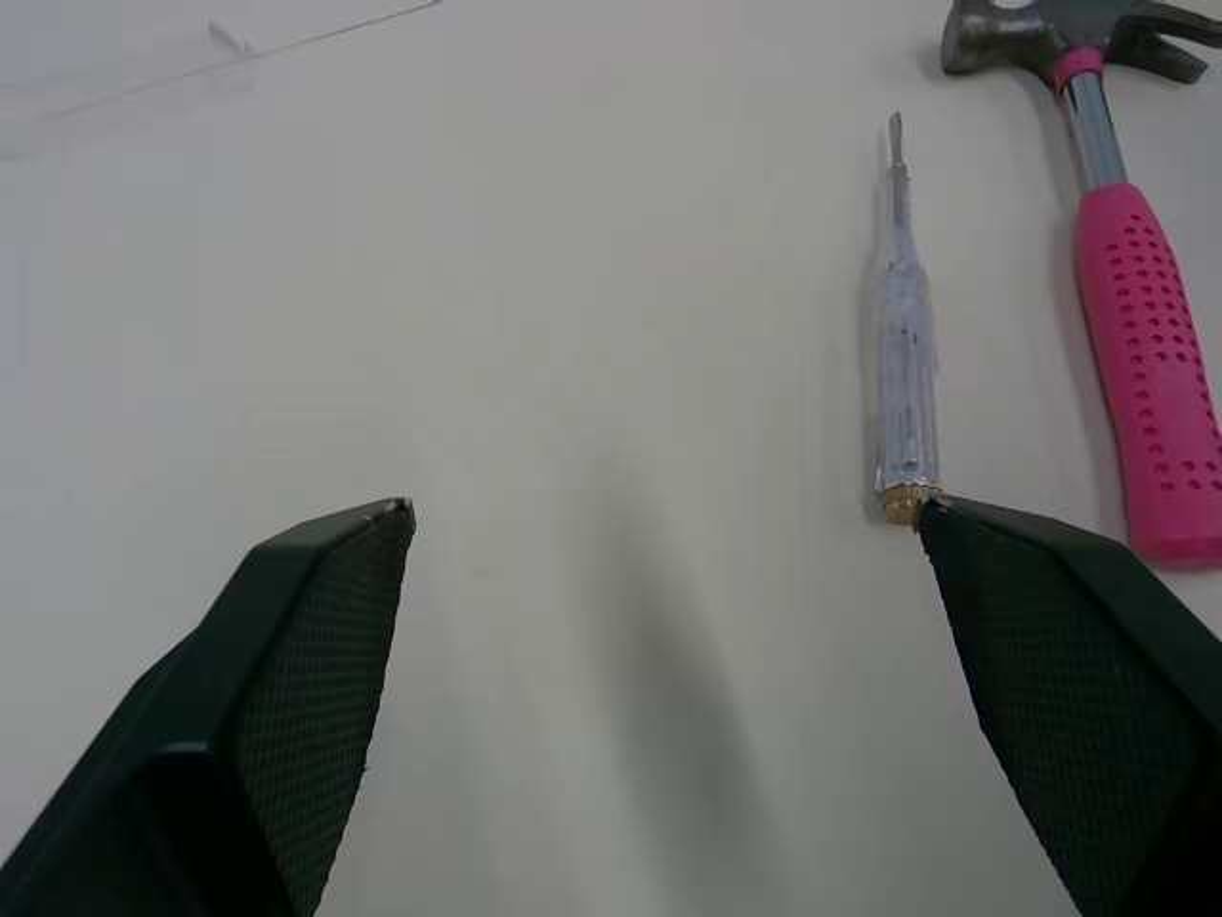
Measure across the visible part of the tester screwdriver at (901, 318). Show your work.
Actual size ≈ 1.3 cm
Opposite edges: (877, 319), (931, 318)
Apparent size = √((931 − 877)² + (319 − 318)²) = 54 px
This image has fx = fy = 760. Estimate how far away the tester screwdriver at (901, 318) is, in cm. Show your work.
Depth = focal length × actual size ÷ apparent size = 760 × 1.3 ÷ 54 = 18.3 cm
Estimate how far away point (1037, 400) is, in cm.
18.1
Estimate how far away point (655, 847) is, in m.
0.140
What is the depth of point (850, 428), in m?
0.180
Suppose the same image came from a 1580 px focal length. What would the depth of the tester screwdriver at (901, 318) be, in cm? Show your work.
Depth = focal length × actual size ÷ apparent size = 1580 × 1.3 ÷ 54 = 38.0 cm
